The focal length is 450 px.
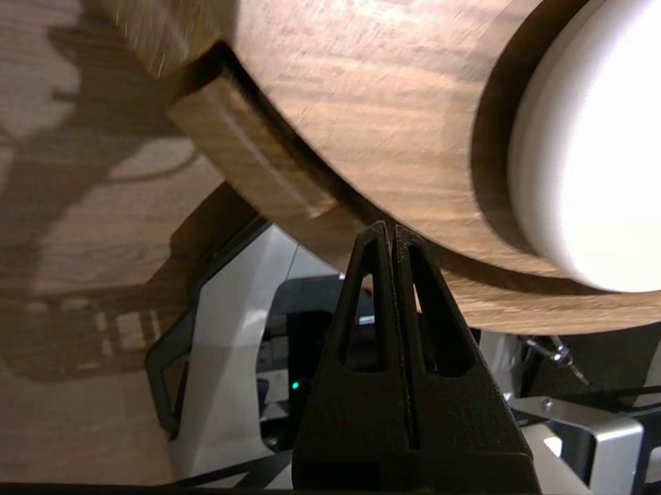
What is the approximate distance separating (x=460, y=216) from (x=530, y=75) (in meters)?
0.045

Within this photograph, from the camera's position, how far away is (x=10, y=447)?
930 millimetres

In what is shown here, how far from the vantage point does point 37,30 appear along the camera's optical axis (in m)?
0.656

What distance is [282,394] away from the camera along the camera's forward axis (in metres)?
0.695

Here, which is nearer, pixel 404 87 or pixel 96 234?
pixel 404 87

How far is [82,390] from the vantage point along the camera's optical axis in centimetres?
91.3

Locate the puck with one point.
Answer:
[655, 137]

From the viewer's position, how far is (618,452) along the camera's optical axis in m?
0.395

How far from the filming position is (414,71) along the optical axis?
0.384 ft

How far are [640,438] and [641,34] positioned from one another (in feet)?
1.417

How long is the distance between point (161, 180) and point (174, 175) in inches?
0.91

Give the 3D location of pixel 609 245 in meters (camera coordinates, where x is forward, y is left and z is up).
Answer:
(0.125, -0.081, 0.001)

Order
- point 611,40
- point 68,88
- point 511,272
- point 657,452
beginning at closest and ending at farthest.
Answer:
point 611,40 < point 511,272 < point 657,452 < point 68,88

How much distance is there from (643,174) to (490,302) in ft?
0.203

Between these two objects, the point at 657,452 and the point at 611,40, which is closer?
the point at 611,40

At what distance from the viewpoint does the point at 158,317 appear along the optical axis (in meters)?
0.880

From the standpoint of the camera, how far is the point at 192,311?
0.573 metres

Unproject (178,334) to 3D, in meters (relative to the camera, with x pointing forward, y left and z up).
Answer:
(0.592, 0.199, -0.114)
